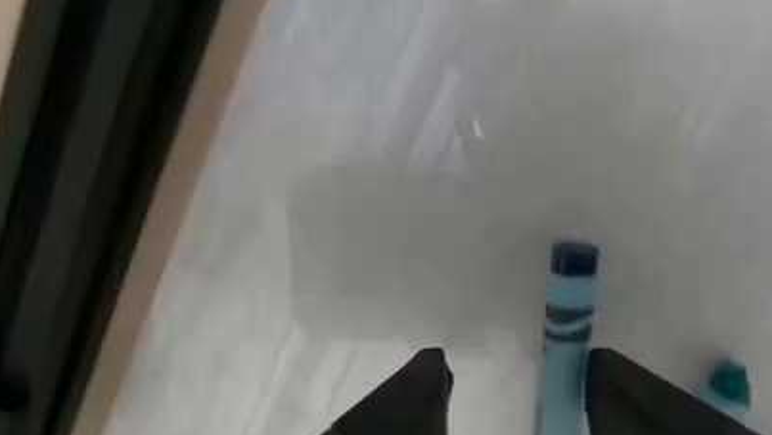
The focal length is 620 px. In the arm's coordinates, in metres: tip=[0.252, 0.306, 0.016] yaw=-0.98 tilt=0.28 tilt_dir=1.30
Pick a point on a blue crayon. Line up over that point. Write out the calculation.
Blue crayon: pixel (560, 424)
Spot straight below the gripper: (523, 360)
Error right in the picture ≈ 0.007 m
Error up in the picture ≈ -0.011 m
Picture right, in the arm's axes = (cos(yaw), sin(yaw)) = (cos(-0.98), sin(-0.98)) = (0.557, -0.830)
Picture up, in the arm's axes = (-sin(yaw), cos(yaw)) = (0.830, 0.557)
Move = error right × picture right + error up × picture up = 0.007 × (0.557, -0.830) + (-0.011) × (0.830, 0.557) = (-0.005, -0.012) m
Goal = tip + move = (0.252, 0.306) + (-0.005, -0.012) = (0.247, 0.294) m
Length of the move = √((-0.005)² + (-0.012)²) = 0.013 m
Lined up before the move (within 0.02 m)? 0.013 < 0.02, so yes
